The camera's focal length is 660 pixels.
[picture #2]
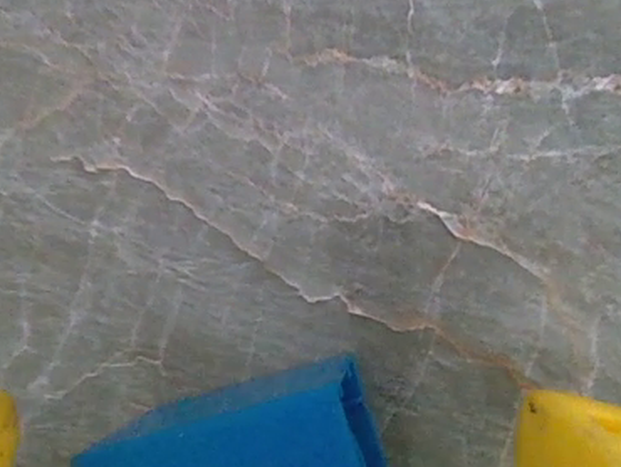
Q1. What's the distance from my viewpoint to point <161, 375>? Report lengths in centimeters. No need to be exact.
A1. 12 centimetres.

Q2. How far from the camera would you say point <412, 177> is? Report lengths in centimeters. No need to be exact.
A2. 12 centimetres.

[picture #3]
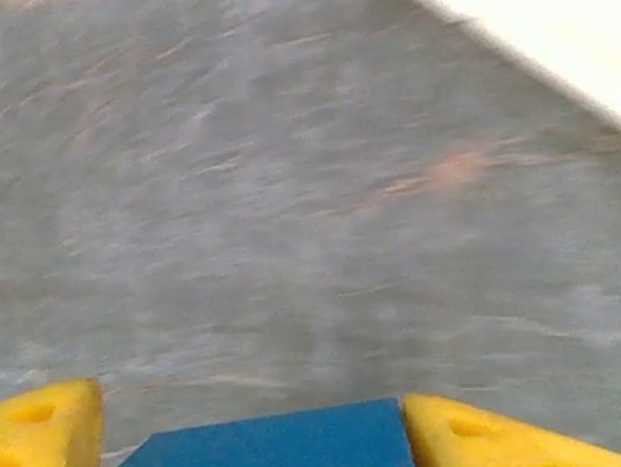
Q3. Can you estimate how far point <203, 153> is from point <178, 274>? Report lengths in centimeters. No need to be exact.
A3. 4 centimetres.

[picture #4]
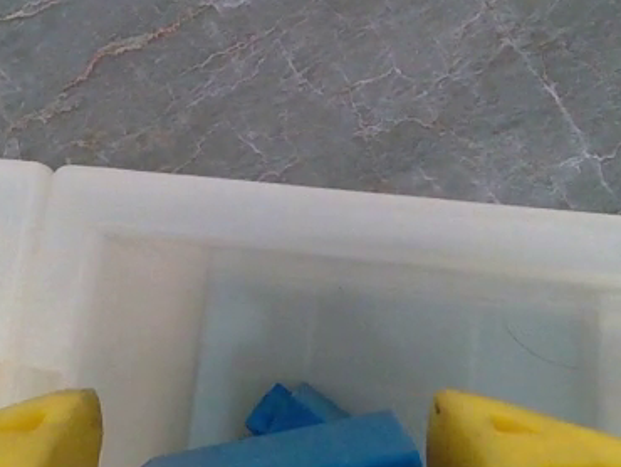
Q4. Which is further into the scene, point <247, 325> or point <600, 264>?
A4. Point <247, 325>.

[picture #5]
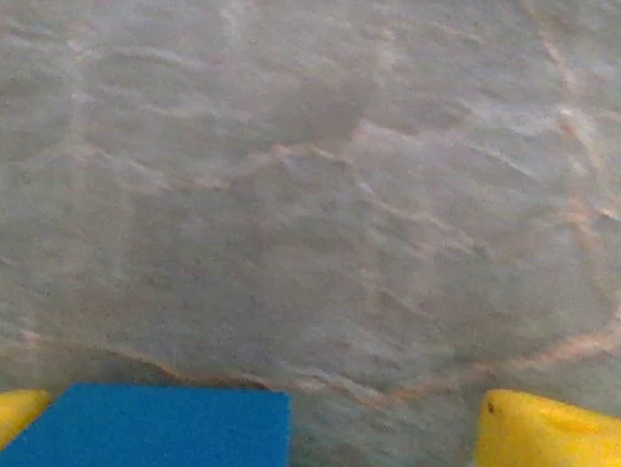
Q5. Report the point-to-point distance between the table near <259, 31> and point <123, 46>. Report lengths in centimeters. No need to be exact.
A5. 2 centimetres.

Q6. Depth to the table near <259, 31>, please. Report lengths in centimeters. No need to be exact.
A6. 9 centimetres.

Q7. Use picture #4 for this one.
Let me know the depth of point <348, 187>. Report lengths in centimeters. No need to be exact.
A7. 18 centimetres.

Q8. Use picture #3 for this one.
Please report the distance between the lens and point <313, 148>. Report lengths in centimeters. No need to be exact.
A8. 21 centimetres.

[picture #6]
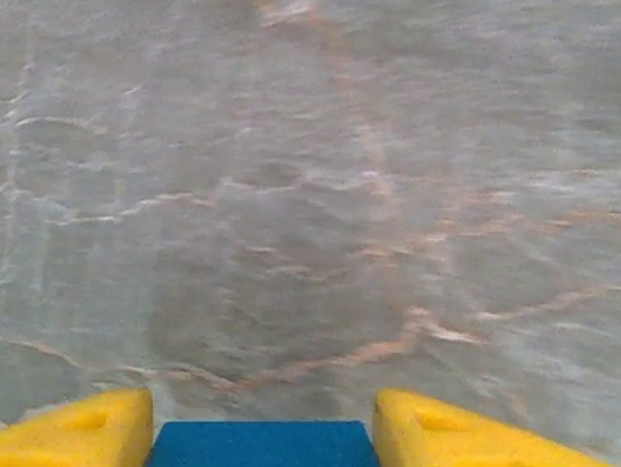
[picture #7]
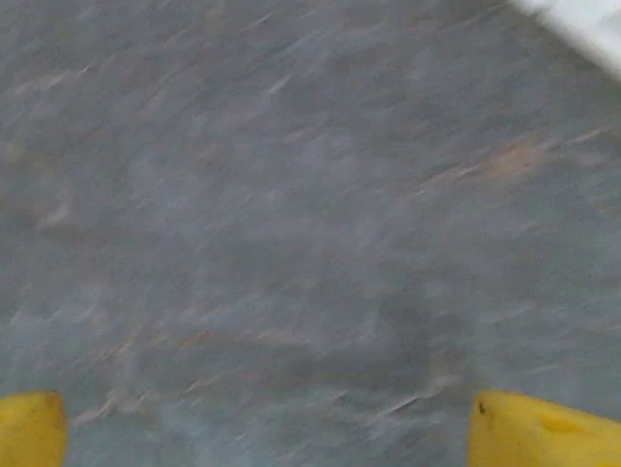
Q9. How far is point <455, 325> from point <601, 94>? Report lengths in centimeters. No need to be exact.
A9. 9 centimetres.

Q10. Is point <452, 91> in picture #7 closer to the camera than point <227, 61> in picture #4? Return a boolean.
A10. False

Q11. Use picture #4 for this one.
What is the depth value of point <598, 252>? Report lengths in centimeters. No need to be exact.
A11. 10 centimetres.

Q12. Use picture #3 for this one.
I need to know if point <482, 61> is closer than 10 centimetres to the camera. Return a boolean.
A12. False

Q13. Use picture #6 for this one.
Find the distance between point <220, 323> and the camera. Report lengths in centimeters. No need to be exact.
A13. 13 centimetres.

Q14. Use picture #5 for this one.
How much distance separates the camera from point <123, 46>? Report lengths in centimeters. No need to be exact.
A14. 9 centimetres.

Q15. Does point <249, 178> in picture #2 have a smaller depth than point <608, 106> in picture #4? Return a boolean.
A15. True

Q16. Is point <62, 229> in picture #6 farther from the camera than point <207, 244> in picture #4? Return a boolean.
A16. True

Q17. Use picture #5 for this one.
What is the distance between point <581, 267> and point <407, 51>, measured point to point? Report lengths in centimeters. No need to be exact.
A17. 4 centimetres.

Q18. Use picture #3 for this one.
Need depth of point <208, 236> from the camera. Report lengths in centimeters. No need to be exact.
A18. 21 centimetres.

